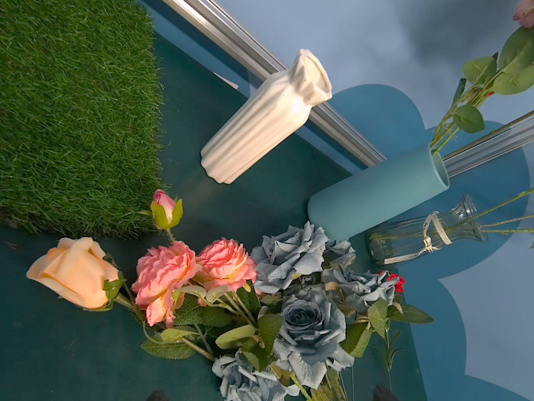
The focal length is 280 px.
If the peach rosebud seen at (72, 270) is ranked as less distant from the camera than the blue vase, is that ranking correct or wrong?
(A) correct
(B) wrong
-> A
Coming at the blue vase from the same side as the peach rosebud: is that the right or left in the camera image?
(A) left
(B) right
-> A
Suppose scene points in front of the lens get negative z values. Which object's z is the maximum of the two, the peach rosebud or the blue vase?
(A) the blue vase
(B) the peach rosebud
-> B
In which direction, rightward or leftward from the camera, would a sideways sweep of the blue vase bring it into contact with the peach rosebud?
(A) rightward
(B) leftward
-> B
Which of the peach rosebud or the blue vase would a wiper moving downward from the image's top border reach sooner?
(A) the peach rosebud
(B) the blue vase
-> B
